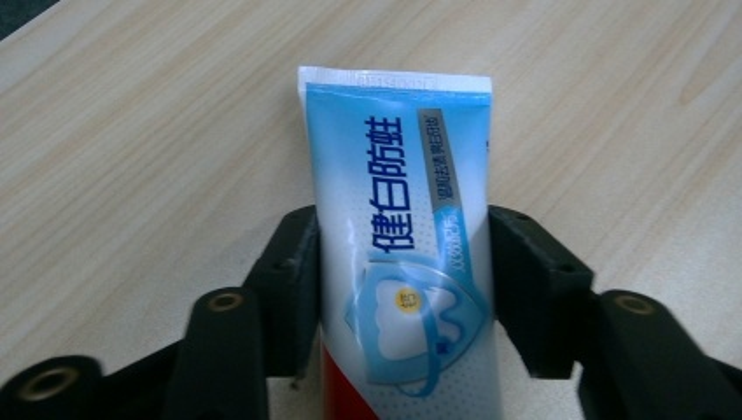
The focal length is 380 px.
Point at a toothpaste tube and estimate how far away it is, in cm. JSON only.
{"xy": [398, 125], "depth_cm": 8.9}
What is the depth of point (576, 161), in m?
0.117
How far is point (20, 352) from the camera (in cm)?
10.4
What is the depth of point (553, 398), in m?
0.101
